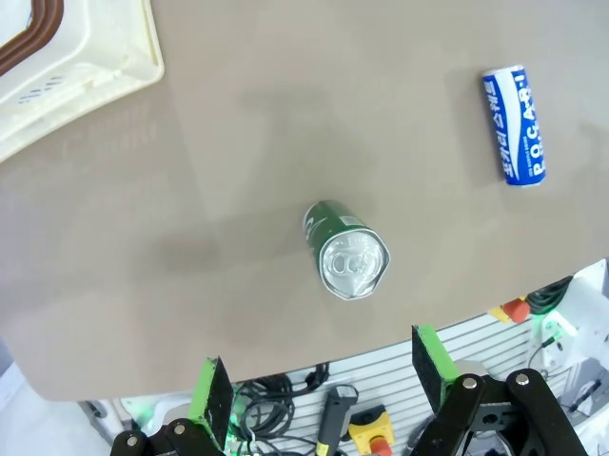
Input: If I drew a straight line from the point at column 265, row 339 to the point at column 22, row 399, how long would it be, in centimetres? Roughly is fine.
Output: 121 centimetres
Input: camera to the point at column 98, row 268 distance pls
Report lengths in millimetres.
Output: 330 millimetres, roughly.
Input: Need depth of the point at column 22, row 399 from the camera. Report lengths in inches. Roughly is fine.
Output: Its depth is about 34 inches.
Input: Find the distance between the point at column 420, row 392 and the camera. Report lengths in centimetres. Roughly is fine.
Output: I'd estimate 62 centimetres.
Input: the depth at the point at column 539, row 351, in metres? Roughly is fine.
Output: Estimated at 0.62 metres.
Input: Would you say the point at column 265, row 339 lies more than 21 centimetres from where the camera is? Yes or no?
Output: yes
